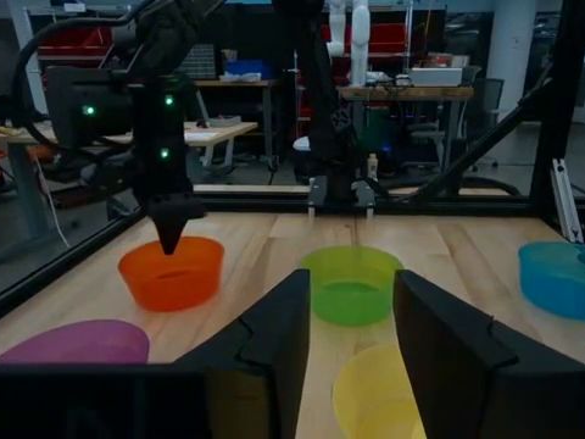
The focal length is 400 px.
Q1. Panning which way, right or left, would carry the orange bowl @ x=172, y=281 out of view before it ever reaches the centre?
A) left
B) right
A1. B

Q2. If you kept only the pixel columns with index below width / 2, would the orange bowl @ x=172, y=281 still be visible?
A) yes
B) no
A2. A

